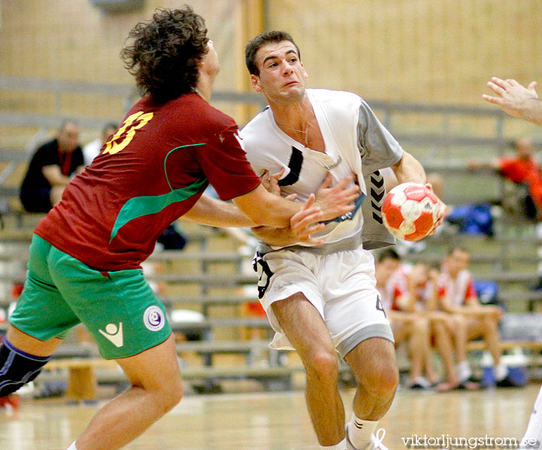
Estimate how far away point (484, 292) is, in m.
18.500
